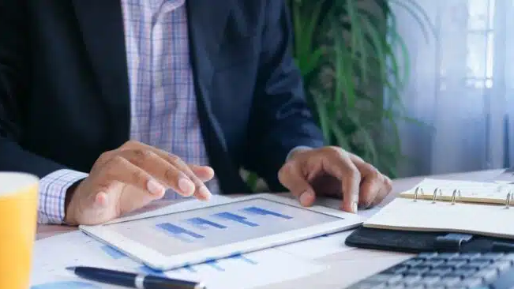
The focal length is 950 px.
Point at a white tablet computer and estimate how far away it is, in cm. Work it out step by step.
Location: (219, 229)
Edge pixels: (84, 231), (362, 217)
Size in pixels = √((362 - 84)² + (231 - 217)²) = 278 px
Physical size ≈ 28.5 cm
Distance = focal length · physical size / size in pixels = 950 · 28.5 / 278 = 97.4 cm
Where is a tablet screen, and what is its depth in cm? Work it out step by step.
Location: (218, 225)
Edge pixels: (115, 231), (341, 219)
Size in pixels = √((341 - 115)² + (231 - 219)²) = 226 px
Physical size ≈ 23.7 cm
Distance = focal length · physical size / size in pixels = 950 · 23.7 / 226 = 99.6 cm
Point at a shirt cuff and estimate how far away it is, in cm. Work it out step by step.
Location: (55, 195)
Edge pixels: (43, 223), (67, 170)
Size in pixels = √((67 - 43)² + (223 - 170)²) = 58 px
Physical size ≈ 6.5 cm
Distance = focal length · physical size / size in pixels = 950 · 6.5 / 58 = 106.5 cm
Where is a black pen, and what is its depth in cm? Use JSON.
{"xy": [142, 282], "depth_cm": 80.6}
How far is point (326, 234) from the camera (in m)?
0.961
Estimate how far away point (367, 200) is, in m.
1.069
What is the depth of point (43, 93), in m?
1.300
